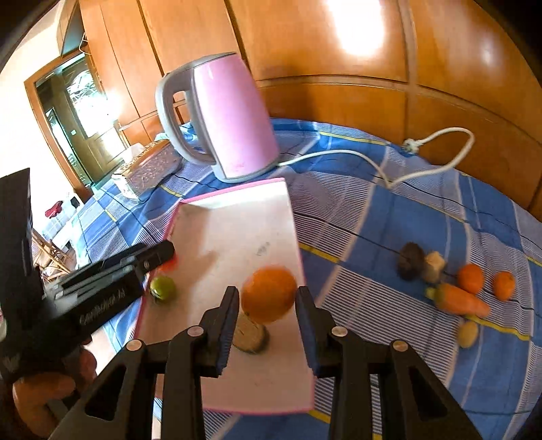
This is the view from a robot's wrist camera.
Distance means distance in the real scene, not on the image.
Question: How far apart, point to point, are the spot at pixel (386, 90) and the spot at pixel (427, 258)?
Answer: About 32.9 cm

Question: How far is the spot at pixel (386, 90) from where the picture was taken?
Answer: About 27.9 cm

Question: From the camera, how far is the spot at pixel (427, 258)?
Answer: About 17.8 cm

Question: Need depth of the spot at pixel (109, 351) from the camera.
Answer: About 20.0 cm

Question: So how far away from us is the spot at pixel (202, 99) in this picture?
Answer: About 26.3 cm

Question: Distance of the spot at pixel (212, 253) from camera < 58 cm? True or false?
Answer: True

